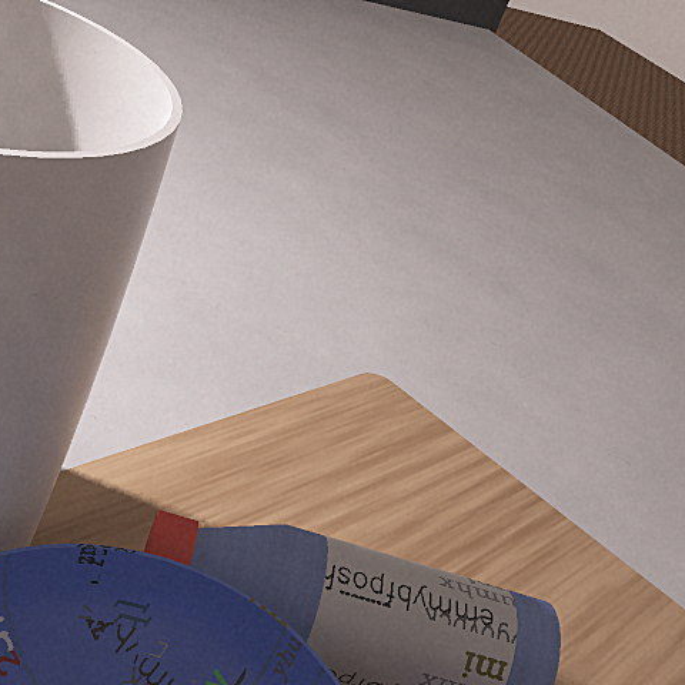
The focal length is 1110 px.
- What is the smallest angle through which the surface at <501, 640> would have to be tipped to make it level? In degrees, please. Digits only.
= 35
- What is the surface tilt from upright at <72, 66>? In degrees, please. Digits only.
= 0
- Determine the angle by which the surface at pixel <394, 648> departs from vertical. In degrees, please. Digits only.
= 25
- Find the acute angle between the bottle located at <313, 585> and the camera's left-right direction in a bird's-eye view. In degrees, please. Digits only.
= 0
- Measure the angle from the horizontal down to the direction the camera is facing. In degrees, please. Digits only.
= 28
